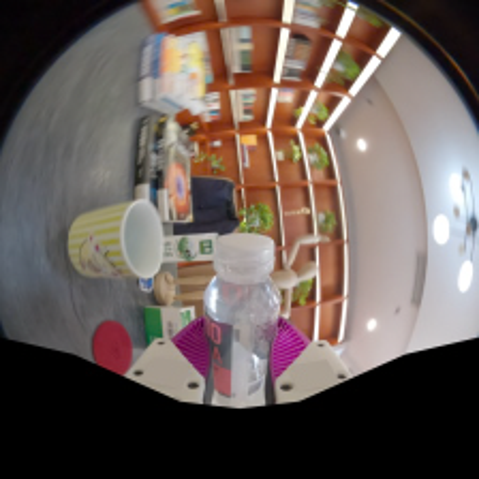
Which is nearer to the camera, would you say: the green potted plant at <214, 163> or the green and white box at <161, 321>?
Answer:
the green and white box
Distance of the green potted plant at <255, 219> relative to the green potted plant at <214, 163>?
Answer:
0.902m
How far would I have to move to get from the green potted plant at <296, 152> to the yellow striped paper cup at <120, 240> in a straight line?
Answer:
2.499m
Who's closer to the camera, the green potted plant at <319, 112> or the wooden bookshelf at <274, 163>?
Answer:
the green potted plant
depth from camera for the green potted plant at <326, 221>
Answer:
2.231m
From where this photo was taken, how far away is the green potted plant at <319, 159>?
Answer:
2.146m
